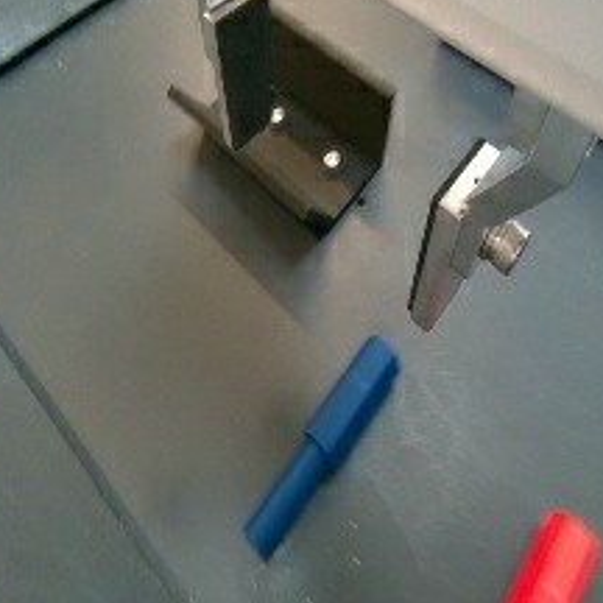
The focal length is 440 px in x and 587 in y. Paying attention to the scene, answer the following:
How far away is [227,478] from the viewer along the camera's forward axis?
0.223m

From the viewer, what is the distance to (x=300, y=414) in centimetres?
23.6

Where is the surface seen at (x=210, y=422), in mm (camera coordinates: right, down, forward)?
(-48, 49, 234)

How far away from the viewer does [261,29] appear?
0.167 metres

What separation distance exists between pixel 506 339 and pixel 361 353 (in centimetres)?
9.2

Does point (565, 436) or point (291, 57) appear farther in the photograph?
point (291, 57)

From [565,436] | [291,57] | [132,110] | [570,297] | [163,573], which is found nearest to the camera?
[163,573]

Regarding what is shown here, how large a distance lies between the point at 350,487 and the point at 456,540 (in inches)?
2.14

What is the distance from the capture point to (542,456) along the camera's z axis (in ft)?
0.744

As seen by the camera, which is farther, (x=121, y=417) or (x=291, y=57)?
(x=291, y=57)

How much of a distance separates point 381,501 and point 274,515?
0.055 metres

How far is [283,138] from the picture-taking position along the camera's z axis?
307 mm

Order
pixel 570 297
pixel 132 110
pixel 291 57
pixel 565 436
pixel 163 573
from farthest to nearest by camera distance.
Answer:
pixel 132 110 > pixel 291 57 > pixel 570 297 > pixel 565 436 > pixel 163 573

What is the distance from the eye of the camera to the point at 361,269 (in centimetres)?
27.2

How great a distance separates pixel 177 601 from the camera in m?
0.202

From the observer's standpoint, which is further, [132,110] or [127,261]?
[132,110]

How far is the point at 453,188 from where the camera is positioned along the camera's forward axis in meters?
0.106

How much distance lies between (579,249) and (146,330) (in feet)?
0.902

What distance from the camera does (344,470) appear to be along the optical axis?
0.224 meters

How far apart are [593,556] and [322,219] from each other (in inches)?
7.29

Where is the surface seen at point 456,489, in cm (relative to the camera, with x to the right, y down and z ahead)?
(7.9, 7.2, 22.0)

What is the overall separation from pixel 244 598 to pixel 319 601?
35mm

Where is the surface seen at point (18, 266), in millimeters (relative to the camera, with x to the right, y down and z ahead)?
(-177, -16, 273)
